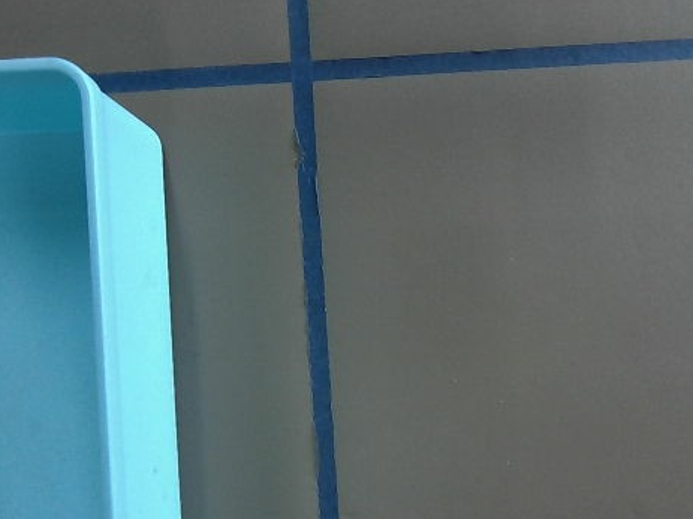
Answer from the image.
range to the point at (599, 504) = 35.0 cm
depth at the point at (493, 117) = 34.5 cm
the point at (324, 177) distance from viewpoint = 35.2 cm
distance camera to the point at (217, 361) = 36.0 cm
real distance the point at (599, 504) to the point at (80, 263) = 29.1 cm
